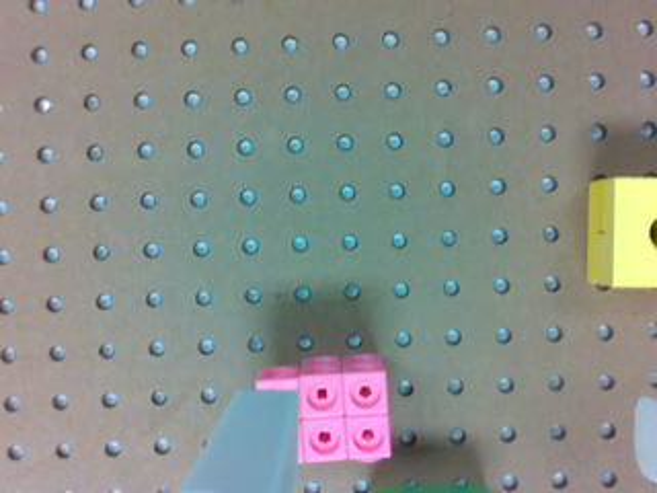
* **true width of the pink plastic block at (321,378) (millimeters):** 18
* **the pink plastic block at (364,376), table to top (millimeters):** 39
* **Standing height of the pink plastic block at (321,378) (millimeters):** 38
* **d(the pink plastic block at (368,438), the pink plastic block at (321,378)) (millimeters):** 35
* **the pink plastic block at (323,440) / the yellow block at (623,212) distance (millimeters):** 167
